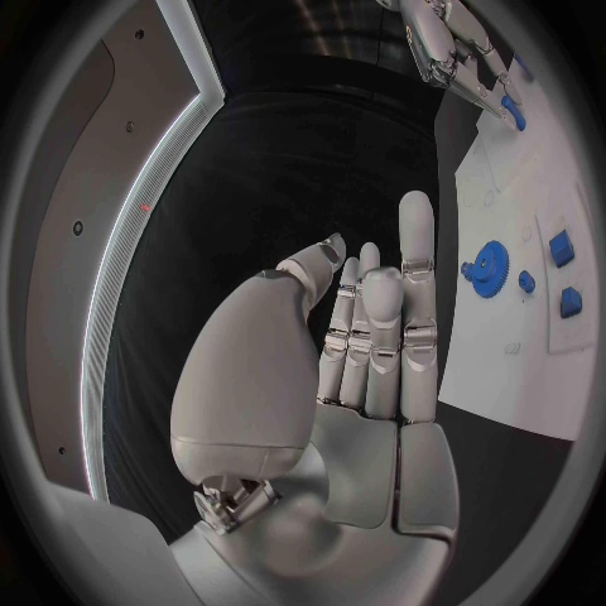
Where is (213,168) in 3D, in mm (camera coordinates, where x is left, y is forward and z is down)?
(526, 790, -623)

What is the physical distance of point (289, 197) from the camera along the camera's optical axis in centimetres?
65.5

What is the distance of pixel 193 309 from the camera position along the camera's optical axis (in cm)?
66.5

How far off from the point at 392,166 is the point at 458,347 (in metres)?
0.683

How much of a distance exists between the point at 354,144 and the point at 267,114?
0.588 m

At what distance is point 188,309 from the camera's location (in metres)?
0.671

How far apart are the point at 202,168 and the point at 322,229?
2.786ft

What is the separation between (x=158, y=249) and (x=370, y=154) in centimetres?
121.1

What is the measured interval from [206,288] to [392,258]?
2.426 ft

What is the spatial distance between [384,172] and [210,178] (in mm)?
893

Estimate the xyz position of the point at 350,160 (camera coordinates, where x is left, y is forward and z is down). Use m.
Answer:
(-0.194, 0.634, -0.497)

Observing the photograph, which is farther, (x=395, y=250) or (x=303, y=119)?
(x=303, y=119)

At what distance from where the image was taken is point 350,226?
1.936ft

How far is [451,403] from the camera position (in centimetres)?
18.8

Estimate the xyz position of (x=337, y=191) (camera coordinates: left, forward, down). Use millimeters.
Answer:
(-128, 621, -358)

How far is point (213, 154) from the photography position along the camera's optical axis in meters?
0.817

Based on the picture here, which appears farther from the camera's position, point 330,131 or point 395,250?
point 330,131

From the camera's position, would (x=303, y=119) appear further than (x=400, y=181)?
Yes

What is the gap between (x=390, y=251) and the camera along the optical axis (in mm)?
549

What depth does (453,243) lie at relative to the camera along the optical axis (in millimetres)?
256

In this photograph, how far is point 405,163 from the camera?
59.0 centimetres
